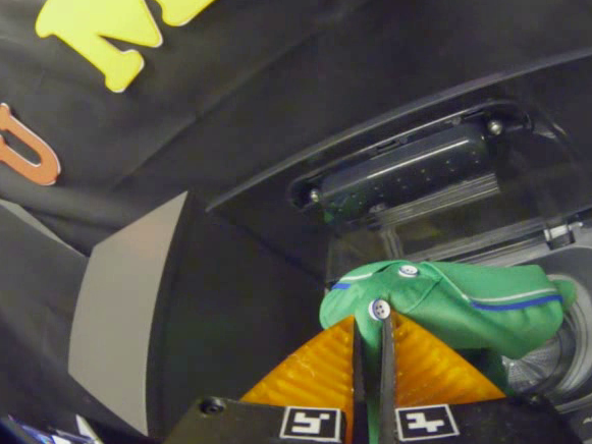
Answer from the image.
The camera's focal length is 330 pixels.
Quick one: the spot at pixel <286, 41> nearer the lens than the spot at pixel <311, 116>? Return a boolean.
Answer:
true
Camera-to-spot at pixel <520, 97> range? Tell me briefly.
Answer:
The depth is 16.2 centimetres.
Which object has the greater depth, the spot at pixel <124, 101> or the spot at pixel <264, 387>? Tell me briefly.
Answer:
The more distant is the spot at pixel <124, 101>.
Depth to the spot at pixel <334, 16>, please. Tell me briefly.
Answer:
About 43.3 centimetres from the camera.
